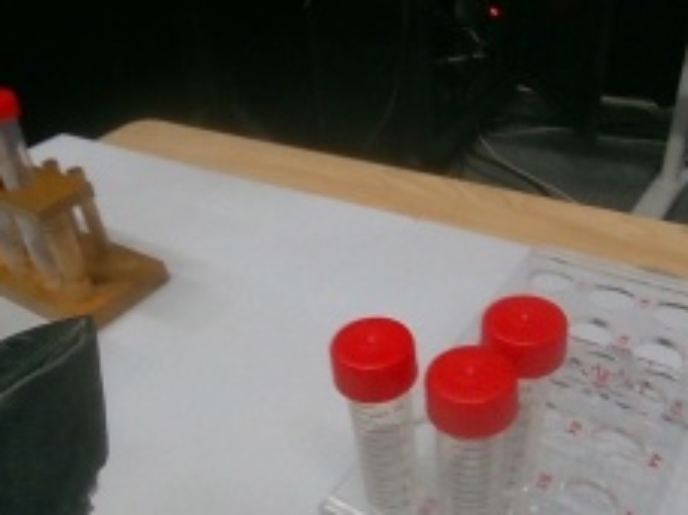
Query: When the red cap at (374,346) is pulled away from the red-capped test tube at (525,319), which side of the red cap at (374,346) goes first, right or left?
Result: left
Query: If I put my fingers on the left side of the red-capped test tube, from the camera's view, are they between the red-capped test tube and the red cap at (374,346)?
Result: yes
